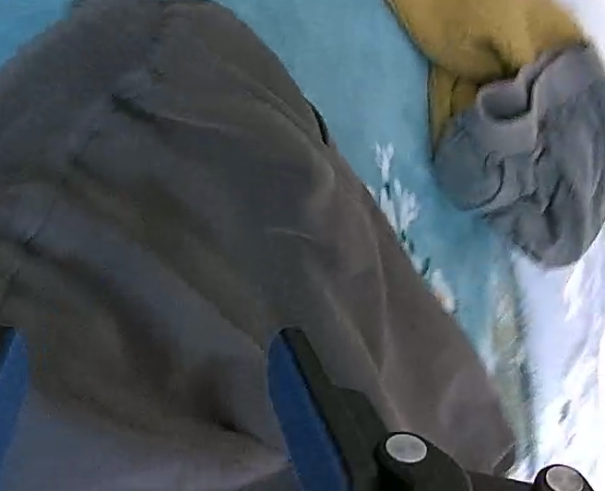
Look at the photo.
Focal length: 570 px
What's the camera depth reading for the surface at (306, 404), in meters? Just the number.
0.096
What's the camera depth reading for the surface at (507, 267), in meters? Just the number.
0.696
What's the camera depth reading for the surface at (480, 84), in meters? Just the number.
0.492
